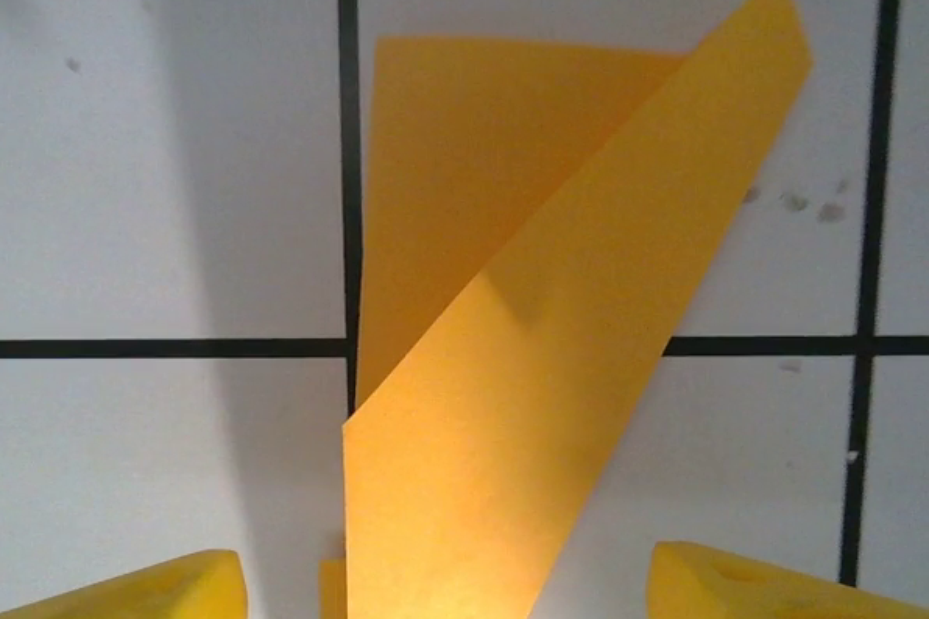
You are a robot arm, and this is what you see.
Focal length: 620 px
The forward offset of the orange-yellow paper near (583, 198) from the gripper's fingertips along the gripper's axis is 40 mm.
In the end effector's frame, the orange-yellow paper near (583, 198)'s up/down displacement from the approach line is 49 mm up.
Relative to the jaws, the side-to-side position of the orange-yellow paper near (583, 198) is 25 mm right.
